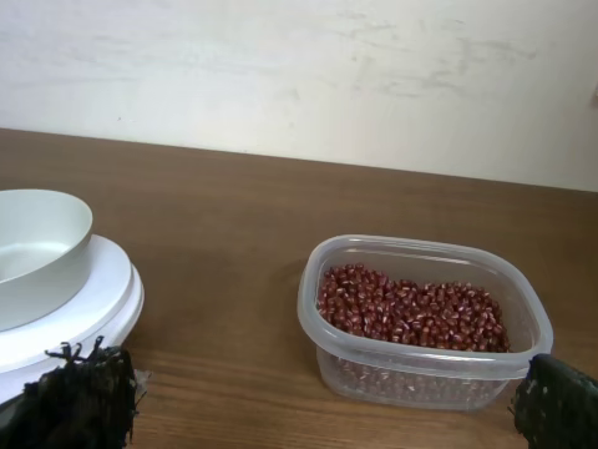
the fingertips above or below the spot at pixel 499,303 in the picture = below
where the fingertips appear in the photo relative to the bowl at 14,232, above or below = below
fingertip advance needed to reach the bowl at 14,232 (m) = 0.209
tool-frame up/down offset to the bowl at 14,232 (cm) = down 6.5
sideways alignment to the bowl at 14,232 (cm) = left 25.1
